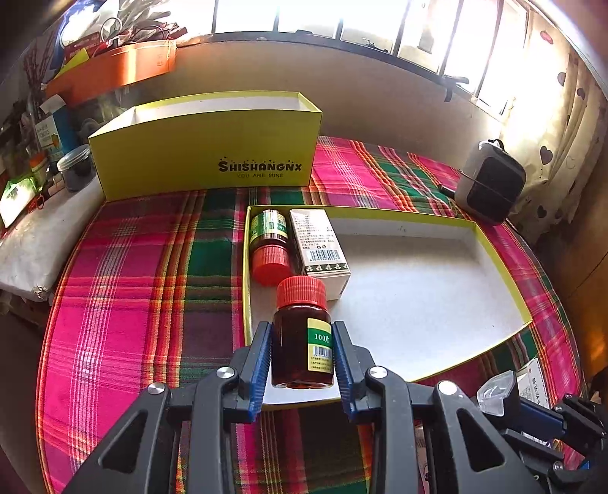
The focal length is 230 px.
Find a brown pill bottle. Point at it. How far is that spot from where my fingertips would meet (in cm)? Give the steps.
Where the fingertips would meet: at (301, 327), depth ≈ 13.1 cm
Brown pill bottle: at (303, 355), depth ≈ 9.6 cm
Ahead = object depth - fingertip depth = 9.6 - 13.1 = -3.5 cm
Right of the fingertips ≈ 0.1 cm
Down from the fingertips ≈ 0.4 cm
Total distance = √(ahead² + right² + down²) = √((-3.5)² + 0.1² + 0.4²) = 3.5 cm
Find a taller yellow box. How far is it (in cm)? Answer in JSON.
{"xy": [233, 138], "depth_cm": 20.6}
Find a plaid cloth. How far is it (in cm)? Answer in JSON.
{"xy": [148, 304], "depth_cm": 15.1}
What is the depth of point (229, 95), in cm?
26.9
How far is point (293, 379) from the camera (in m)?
0.09
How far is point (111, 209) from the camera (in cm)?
20.8
